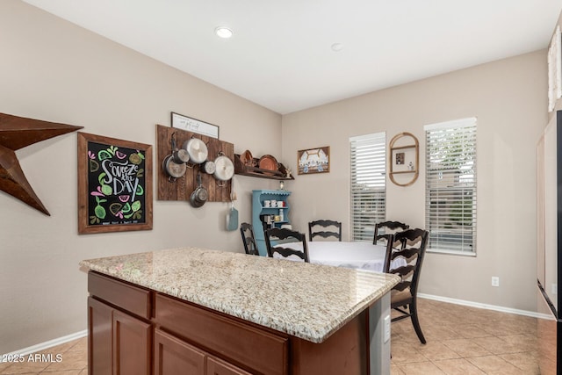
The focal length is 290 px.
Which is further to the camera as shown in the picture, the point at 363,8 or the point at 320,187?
the point at 320,187

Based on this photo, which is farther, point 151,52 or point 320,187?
point 320,187

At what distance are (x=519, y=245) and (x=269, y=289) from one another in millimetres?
3460

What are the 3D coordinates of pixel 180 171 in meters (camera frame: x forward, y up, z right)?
(3.55, 0.19, -1.23)

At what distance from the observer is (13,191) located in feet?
7.68

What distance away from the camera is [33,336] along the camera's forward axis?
2453 mm

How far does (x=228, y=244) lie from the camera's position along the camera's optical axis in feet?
14.0

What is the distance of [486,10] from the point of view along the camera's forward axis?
255cm

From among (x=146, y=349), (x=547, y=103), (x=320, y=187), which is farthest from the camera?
(x=320, y=187)

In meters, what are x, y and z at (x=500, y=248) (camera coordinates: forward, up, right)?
(3.36, -0.71, 2.54)

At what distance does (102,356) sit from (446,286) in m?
3.75

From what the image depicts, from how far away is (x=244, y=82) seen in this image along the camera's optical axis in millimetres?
4043

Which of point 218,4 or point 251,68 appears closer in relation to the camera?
point 218,4

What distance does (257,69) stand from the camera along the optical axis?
12.0 feet

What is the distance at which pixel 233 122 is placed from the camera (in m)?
4.44

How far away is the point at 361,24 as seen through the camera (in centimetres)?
275

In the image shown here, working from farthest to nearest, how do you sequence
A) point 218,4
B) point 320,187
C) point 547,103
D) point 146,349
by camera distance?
1. point 320,187
2. point 547,103
3. point 218,4
4. point 146,349

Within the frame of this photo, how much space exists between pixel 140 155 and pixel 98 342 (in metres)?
2.10

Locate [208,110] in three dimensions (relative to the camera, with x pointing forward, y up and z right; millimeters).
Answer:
(4059, 1079, -1011)

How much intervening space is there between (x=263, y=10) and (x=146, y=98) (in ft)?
5.50

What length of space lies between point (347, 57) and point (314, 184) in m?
2.17

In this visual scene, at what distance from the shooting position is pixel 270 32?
9.41ft

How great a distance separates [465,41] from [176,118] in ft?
11.0
